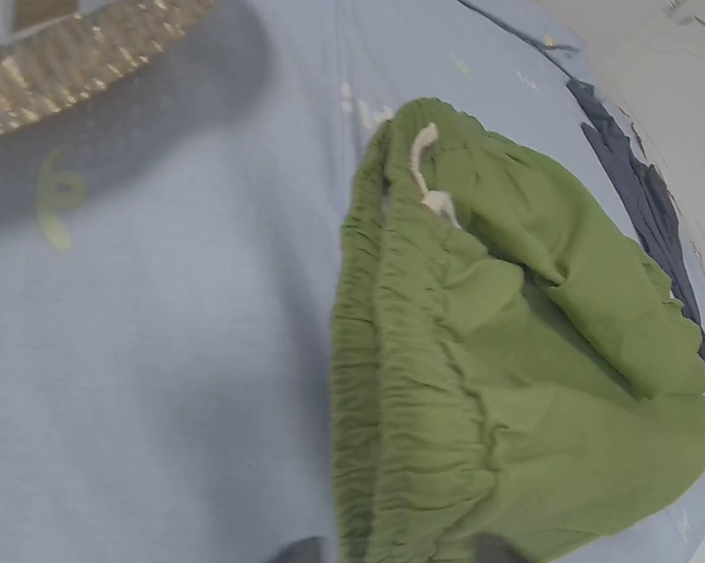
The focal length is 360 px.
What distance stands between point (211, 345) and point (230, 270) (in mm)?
32

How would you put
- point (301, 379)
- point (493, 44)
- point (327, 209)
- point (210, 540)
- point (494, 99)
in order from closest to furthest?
point (210, 540) → point (301, 379) → point (327, 209) → point (494, 99) → point (493, 44)

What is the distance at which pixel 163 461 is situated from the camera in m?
0.097

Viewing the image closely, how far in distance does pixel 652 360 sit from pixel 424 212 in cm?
20.7

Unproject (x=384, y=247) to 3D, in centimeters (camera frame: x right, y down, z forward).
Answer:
(1.1, -1.2, 12.3)

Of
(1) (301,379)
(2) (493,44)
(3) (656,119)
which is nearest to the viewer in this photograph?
(1) (301,379)

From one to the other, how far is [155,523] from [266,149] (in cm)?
16.8

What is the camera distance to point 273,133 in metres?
0.190

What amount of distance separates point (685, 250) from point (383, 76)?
788 millimetres

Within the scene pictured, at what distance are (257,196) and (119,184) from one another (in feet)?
0.196

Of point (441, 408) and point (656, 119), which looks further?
point (656, 119)

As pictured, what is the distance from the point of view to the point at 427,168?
0.165 m

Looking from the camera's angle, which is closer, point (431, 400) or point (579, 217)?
point (431, 400)

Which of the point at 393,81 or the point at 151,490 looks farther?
the point at 393,81

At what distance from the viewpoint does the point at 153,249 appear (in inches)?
5.19

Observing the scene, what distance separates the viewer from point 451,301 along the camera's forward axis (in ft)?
0.453

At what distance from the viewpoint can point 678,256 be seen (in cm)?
55.1

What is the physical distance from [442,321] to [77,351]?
0.127m

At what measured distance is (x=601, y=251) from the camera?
186 millimetres

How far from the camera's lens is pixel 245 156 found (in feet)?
0.568

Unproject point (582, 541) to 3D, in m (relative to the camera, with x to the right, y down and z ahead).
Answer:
(0.132, 0.145, 0.143)

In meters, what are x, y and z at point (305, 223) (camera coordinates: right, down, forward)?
(-0.022, -0.027, 0.169)

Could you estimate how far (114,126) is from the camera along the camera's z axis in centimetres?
15.0
